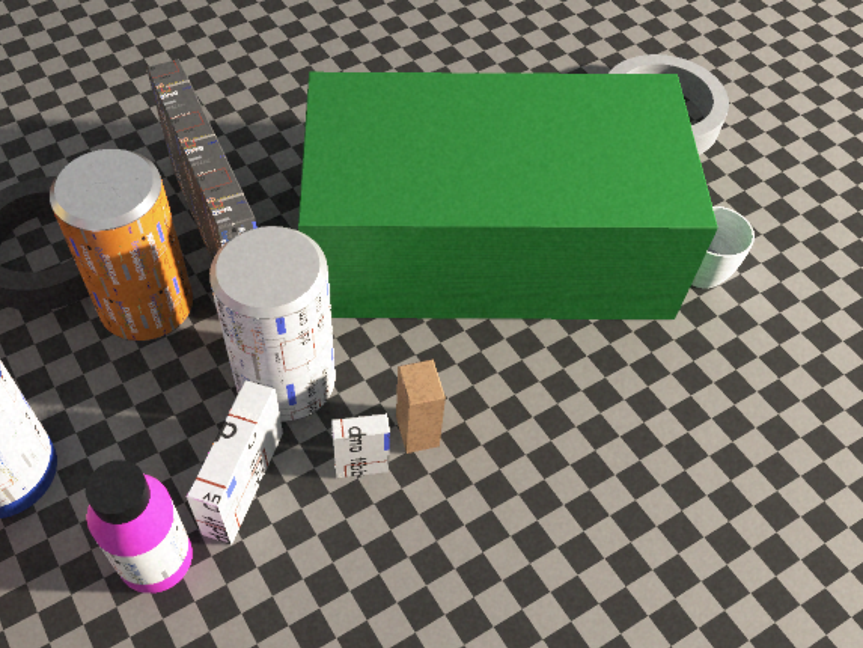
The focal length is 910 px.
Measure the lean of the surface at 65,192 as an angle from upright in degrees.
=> 90°
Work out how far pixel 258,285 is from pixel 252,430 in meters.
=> 0.086 m
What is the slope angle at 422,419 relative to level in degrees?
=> 90°
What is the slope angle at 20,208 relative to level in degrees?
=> 90°
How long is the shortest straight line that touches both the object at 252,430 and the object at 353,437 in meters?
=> 0.038 m
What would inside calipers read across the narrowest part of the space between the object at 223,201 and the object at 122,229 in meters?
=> 0.022 m
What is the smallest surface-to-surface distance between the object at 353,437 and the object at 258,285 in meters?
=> 0.035 m
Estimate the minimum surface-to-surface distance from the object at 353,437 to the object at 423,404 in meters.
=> 0.013 m
